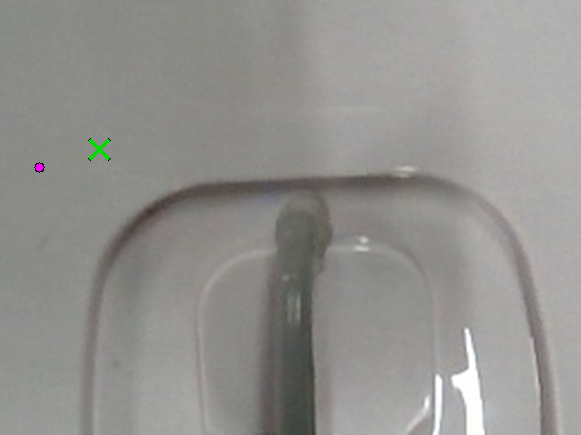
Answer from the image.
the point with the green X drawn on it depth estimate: 9.1 inches.
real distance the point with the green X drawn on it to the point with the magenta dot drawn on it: 0.7 inches.
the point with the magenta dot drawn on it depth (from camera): 9.2 inches.
